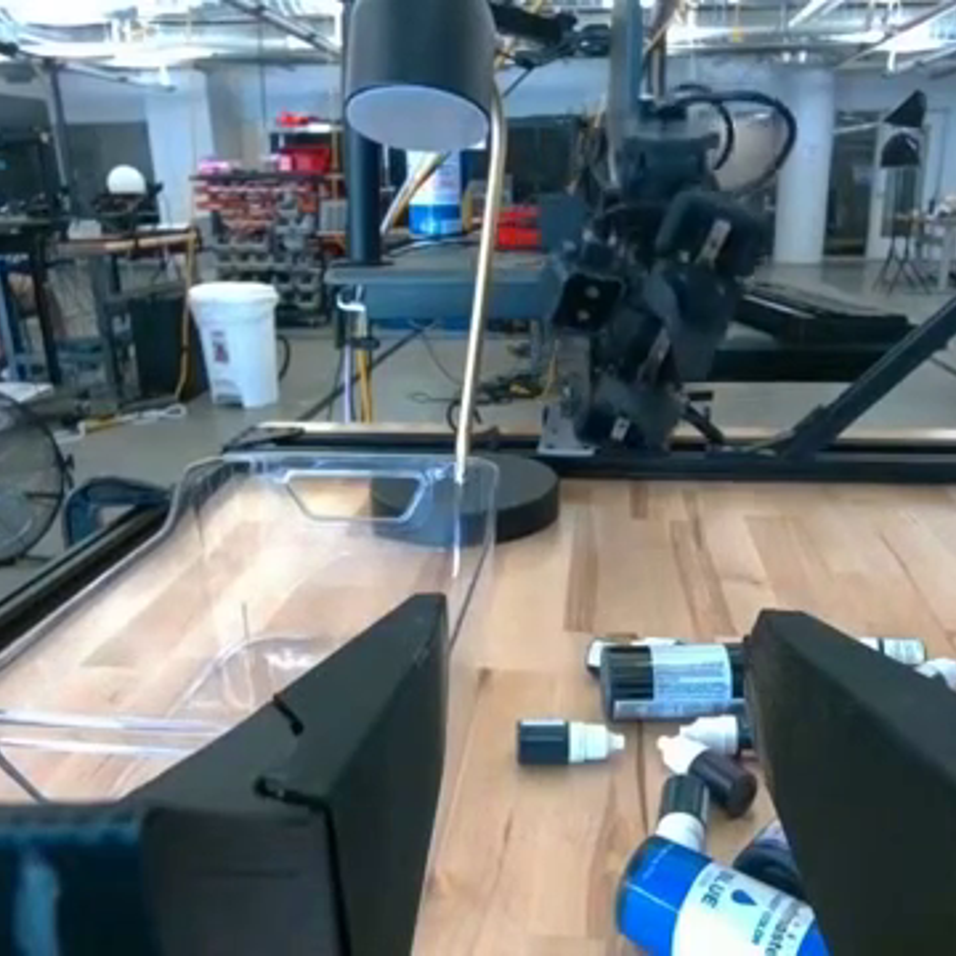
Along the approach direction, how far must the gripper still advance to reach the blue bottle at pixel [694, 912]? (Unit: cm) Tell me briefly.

The blue bottle at pixel [694, 912]: 10 cm.

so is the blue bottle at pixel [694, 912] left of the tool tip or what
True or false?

false

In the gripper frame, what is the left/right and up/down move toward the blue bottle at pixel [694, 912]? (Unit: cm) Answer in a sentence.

The gripper should go 4 cm to the right and 15 cm down.

